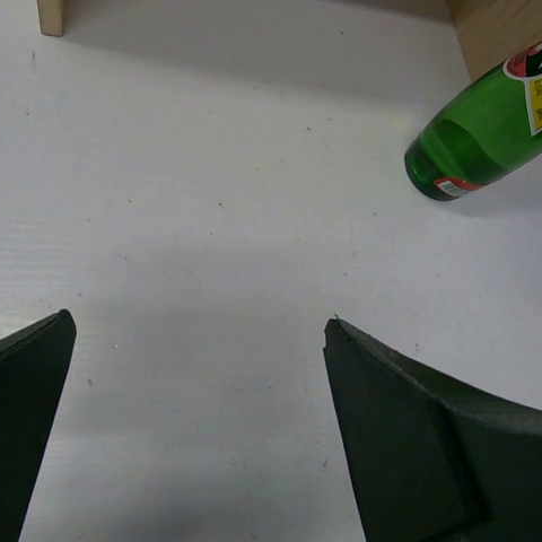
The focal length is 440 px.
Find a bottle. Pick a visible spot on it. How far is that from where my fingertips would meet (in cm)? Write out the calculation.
Where the fingertips would meet: at (197, 326), depth ≈ 14.9 cm
Bottle: at (494, 119), depth ≈ 28.4 cm
Ahead = object depth − fingertip depth = 28.4 − 14.9 = 13.5 cm
Right of the fingertips ≈ 18.7 cm
Down from the fingertips ≈ -11.8 cm
Straight-line distance = √(ahead² + right² + down²) = √(13.5² + 18.7² + (-11.8)²) = 25.9 cm
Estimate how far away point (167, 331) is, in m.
0.267
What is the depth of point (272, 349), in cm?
28.1
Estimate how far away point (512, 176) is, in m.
0.394
